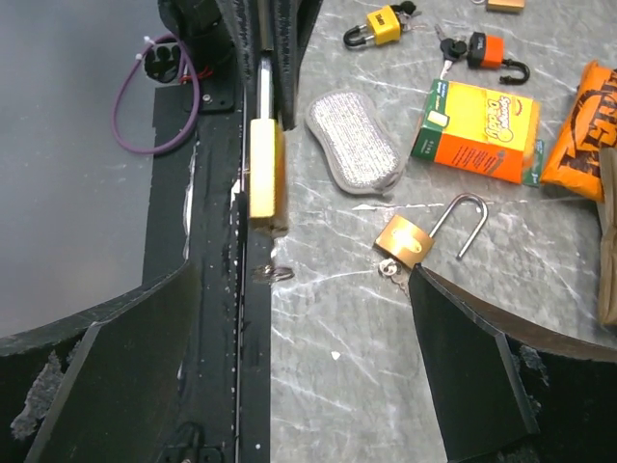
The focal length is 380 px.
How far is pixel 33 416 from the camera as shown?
0.212 ft

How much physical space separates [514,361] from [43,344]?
9.0 cm

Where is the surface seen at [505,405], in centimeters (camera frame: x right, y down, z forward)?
(3.7, 3.4, 7.3)

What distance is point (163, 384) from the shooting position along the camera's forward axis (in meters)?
0.12

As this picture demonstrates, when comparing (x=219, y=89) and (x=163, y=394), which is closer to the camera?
(x=163, y=394)

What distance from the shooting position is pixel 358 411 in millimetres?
401

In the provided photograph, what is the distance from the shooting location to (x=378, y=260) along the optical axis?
44.9 centimetres

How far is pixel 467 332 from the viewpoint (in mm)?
92

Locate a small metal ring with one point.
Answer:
(273, 273)

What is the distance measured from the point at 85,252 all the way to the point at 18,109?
258mm

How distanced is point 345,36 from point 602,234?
16.60 inches

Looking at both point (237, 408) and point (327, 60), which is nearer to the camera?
point (237, 408)

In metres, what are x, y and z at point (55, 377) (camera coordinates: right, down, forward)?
(-0.048, 0.027, 0.069)

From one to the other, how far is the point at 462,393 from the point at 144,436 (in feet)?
0.28

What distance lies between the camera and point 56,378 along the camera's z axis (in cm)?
7.0

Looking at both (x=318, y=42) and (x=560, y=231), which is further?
(x=318, y=42)

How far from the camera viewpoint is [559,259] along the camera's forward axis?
43.8cm

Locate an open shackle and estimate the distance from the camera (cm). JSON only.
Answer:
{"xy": [444, 215], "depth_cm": 45.7}

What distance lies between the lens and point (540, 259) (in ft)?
1.44
